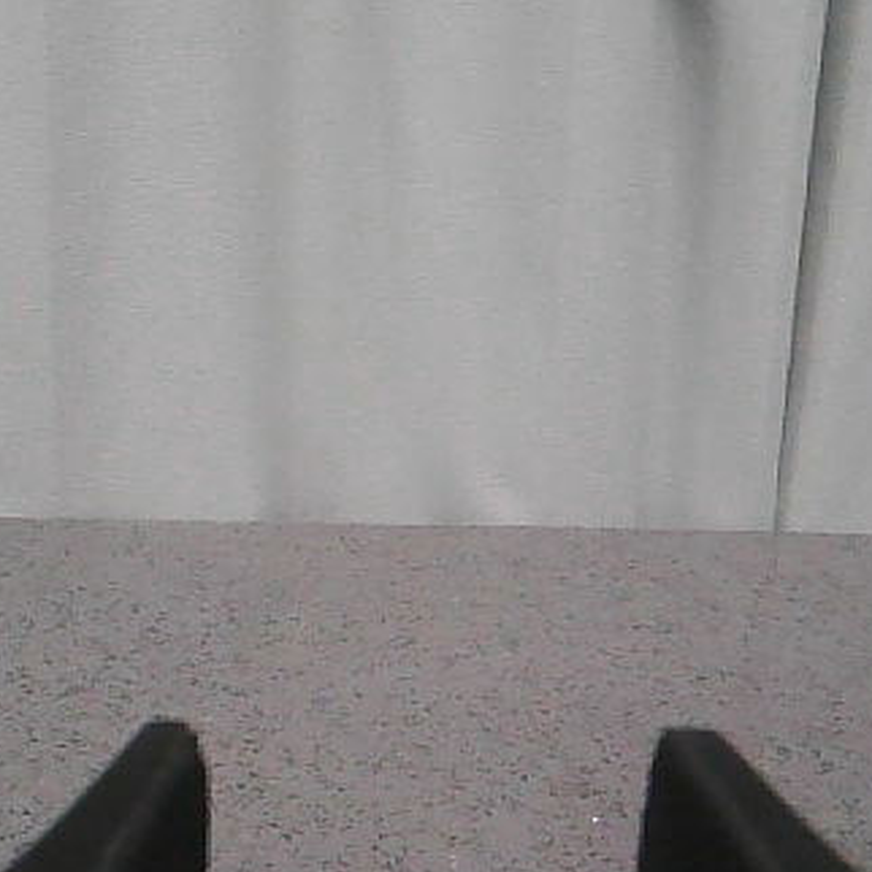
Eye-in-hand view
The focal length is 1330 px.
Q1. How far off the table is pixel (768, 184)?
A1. 172 mm.

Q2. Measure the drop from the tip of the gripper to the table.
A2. 173 mm.

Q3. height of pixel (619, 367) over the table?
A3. 82 mm.

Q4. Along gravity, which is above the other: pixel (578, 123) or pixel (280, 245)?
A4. Pixel (578, 123).

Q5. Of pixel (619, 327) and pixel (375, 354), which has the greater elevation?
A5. Pixel (619, 327).

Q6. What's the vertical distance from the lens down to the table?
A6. 240 mm.

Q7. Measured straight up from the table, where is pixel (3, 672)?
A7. 0 mm.

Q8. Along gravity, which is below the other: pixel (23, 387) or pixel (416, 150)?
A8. Pixel (23, 387).

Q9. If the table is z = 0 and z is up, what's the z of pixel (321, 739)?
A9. 0 mm.

